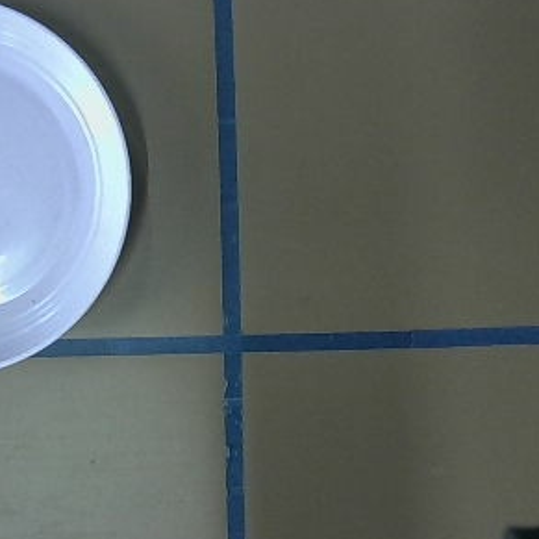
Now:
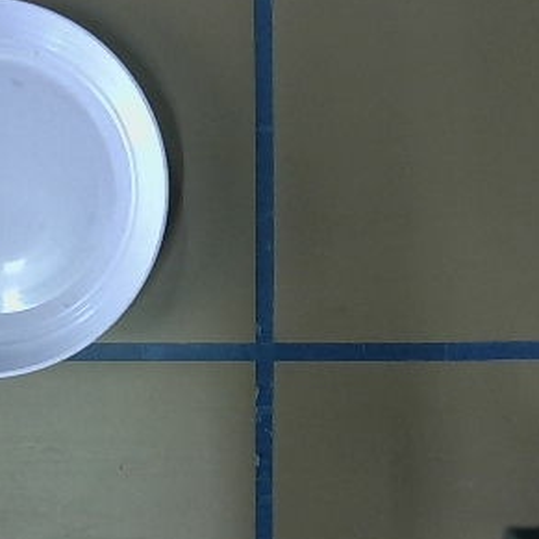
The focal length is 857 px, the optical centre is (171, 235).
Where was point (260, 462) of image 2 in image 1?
[230, 454]
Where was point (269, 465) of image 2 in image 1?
[240, 457]
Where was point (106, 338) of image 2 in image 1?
[73, 333]
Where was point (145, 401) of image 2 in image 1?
[114, 395]
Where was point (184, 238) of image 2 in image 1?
[149, 232]
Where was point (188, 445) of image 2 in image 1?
[158, 439]
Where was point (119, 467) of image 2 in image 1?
[90, 462]
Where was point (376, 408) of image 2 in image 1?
[345, 397]
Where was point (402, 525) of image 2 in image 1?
[374, 513]
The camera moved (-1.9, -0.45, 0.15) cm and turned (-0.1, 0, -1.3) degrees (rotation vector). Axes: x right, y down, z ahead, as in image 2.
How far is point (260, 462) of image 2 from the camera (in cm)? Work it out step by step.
Match in image 1: (230, 454)
Lens distortion: small
Corrected for the turn = (230, 454) rotated by (0.1, 0, 1.3) degrees = (225, 454)
Shift in x = 225 − 260 = -35 px
Pixels from centre = 225 − 171 = 54 px
Depth = (focal length × move right − pixels from centre × move ahead) ÷ shift = (857 × (-1.9) − 54 × 0.15) ÷ (-35) = (-1628.3 − 8.1) ÷ (-35) = -1636.4 ÷ (-35) = 46.8 cm
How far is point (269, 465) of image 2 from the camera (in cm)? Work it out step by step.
Match in image 1: (240, 457)
Lens distortion: small
Corrected for the turn = (240, 457) rotated by (0.1, 0, 1.3) degrees = (235, 457)
Shift in x = 235 − 269 = -34 px
Pixels from centre = 235 − 171 = 64 px
Depth = (focal length × move right − pixels from centre × move ahead) ÷ shift = (857 × (-1.9) − 64 × 0.15) ÷ (-34) = (-1628.3 − 9.6) ÷ (-34) = -1637.9 ÷ (-34) = 48.2 cm
